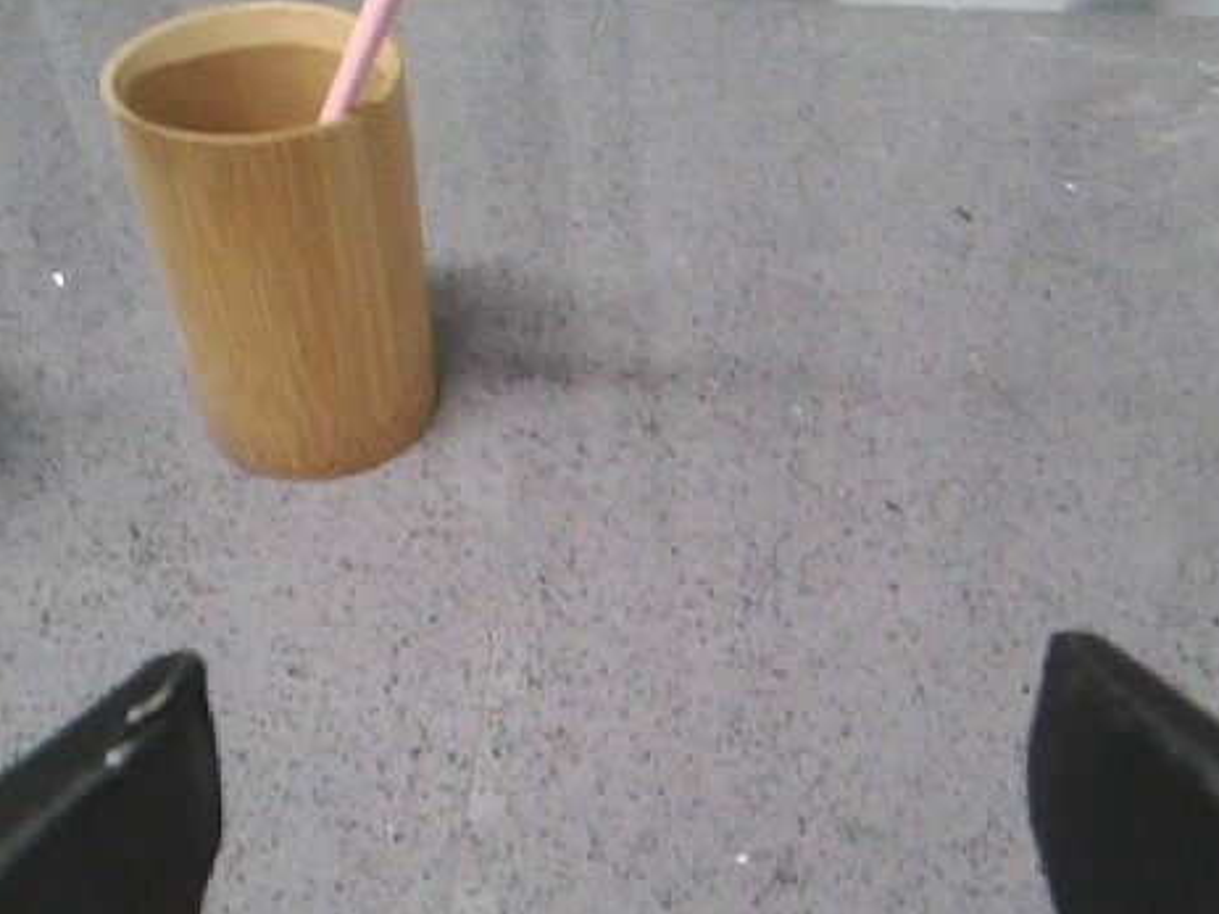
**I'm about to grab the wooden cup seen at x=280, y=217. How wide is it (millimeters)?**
74 mm

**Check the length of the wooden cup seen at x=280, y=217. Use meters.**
0.147 m

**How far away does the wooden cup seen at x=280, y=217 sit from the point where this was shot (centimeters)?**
35.2 cm

